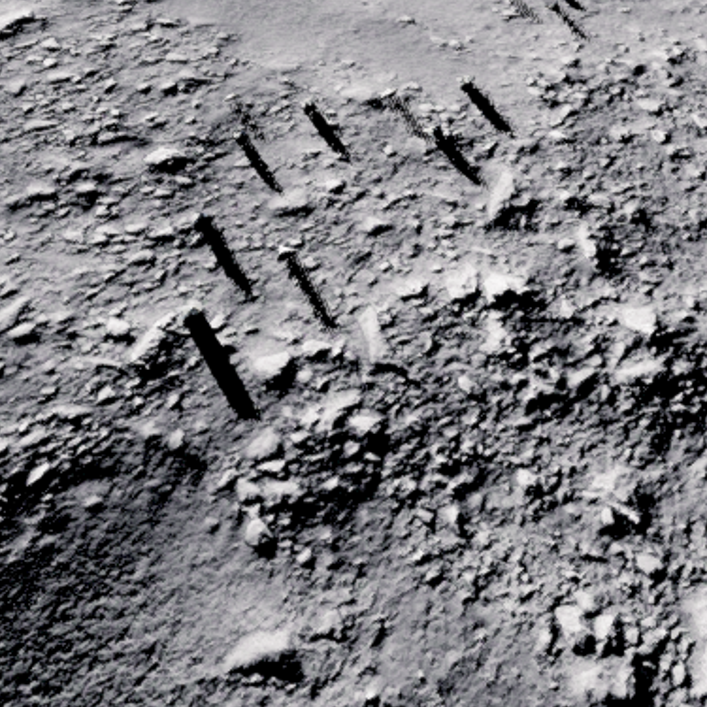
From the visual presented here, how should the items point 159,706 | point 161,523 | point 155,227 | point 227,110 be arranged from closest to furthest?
point 159,706, point 161,523, point 155,227, point 227,110

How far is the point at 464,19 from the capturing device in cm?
202

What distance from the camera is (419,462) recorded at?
3.71 feet

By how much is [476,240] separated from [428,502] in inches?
25.8

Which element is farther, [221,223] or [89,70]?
[89,70]

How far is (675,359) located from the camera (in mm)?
1339

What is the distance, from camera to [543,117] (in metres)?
1.76

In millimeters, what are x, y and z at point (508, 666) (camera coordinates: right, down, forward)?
(221, 455, 981)

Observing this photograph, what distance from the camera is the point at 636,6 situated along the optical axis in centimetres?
223

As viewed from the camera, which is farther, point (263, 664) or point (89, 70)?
point (89, 70)

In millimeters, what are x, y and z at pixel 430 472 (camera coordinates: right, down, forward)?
(130, 204, 1124)

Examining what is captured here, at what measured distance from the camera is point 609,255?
1481 millimetres

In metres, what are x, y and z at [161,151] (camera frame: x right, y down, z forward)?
(-0.50, -0.53, 1.48)

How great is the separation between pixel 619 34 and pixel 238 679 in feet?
7.34

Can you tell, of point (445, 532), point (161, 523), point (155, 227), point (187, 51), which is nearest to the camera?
point (161, 523)

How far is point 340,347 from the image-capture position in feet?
4.06

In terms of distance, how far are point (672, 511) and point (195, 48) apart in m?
1.71

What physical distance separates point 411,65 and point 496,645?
1.58 metres

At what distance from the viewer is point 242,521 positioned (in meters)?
1.03

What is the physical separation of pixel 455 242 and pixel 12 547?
1.09 m

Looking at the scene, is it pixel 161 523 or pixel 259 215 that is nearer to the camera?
pixel 161 523

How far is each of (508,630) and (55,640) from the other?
2.23 feet

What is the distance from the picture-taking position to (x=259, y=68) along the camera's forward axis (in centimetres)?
173
